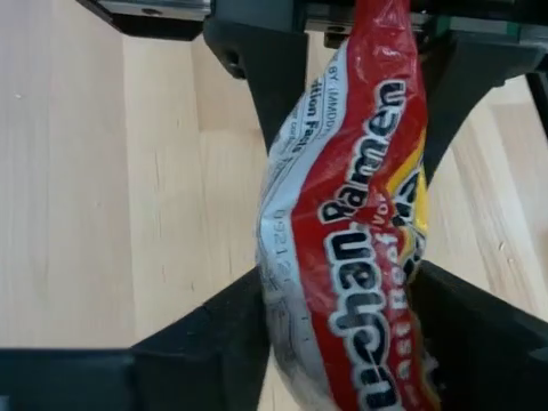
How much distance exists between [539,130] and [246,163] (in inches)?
9.77

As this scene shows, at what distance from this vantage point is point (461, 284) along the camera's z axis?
0.083 meters

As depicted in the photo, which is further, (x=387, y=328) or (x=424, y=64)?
(x=424, y=64)

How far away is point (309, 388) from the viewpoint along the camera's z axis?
7.4 cm

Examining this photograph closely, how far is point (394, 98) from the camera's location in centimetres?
8.0

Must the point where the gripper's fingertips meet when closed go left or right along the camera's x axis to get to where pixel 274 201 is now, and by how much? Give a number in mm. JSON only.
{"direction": "left", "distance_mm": 20}

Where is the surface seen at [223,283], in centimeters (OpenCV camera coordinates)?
(-3.1, 4.9, 23.4)

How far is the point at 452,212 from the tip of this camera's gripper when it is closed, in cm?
19.2

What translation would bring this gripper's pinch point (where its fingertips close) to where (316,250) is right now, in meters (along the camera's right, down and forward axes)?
(-0.012, -0.011, -0.034)

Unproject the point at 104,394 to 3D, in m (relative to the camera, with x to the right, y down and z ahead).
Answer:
(-0.017, 0.019, 0.038)

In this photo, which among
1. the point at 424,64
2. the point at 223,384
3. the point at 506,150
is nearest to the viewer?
the point at 223,384

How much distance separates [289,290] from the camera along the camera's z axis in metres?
0.075

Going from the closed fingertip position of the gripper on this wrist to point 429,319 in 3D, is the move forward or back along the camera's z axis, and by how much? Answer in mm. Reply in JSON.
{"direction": "back", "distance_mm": 21}

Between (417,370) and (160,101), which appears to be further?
(160,101)

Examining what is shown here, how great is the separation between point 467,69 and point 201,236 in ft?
0.596

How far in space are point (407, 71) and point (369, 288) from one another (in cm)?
4.9

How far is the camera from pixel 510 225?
0.265m

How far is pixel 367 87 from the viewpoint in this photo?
0.084 meters

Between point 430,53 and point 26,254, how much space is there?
23.9 cm

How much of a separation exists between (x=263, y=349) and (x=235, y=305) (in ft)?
0.060

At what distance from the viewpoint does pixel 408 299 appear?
73 millimetres

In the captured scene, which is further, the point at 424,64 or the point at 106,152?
the point at 106,152

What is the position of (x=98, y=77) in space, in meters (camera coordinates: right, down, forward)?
(-0.119, -0.088, 0.265)

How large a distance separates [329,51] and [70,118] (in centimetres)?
19.1

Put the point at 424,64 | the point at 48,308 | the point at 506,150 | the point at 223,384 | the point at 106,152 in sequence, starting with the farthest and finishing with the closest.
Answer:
the point at 506,150
the point at 106,152
the point at 48,308
the point at 424,64
the point at 223,384

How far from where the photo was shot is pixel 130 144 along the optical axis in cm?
25.4

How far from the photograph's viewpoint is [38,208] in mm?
237
